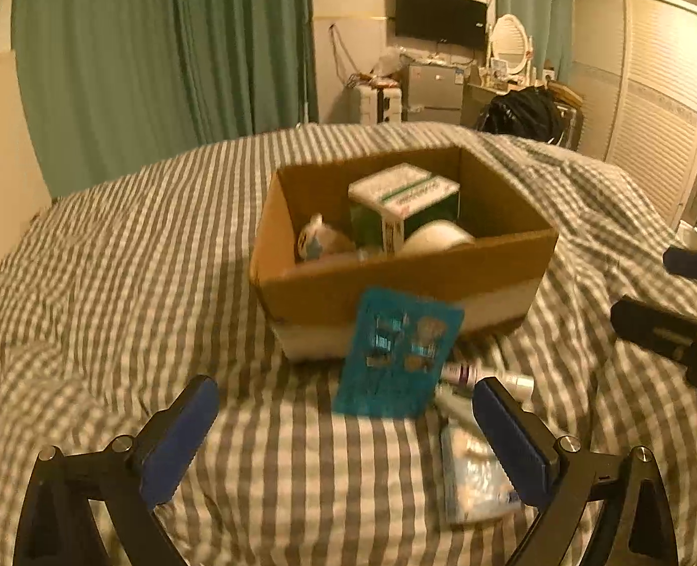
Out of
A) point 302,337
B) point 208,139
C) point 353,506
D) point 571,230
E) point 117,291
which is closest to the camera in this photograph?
point 353,506

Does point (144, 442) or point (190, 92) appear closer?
point (144, 442)

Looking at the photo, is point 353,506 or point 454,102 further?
point 454,102

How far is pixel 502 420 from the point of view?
84mm

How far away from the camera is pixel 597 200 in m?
0.386

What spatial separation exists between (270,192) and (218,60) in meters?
2.162

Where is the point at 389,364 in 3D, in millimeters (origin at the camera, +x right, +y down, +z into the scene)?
(27, 53, 196)

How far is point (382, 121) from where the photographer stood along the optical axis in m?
1.710

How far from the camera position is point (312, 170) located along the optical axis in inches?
12.50

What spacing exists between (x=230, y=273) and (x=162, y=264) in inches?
4.21

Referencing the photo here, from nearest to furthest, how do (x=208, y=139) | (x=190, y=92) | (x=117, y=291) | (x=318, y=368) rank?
(x=318, y=368) < (x=117, y=291) < (x=190, y=92) < (x=208, y=139)

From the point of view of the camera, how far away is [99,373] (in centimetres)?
24.1

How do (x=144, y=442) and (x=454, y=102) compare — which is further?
(x=454, y=102)

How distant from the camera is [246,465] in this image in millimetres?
176

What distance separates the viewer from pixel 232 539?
5.93 inches

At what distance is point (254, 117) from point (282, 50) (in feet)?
1.850

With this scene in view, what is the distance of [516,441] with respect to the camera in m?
0.073

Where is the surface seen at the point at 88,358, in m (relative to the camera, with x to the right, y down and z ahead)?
(-0.295, 0.084, 0.252)

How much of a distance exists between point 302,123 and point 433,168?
2097 mm

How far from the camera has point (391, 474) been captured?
182 millimetres

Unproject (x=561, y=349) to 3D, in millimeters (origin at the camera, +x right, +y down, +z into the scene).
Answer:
(195, 59, 230)

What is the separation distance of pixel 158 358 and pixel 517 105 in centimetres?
156.8

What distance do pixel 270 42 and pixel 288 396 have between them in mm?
2371
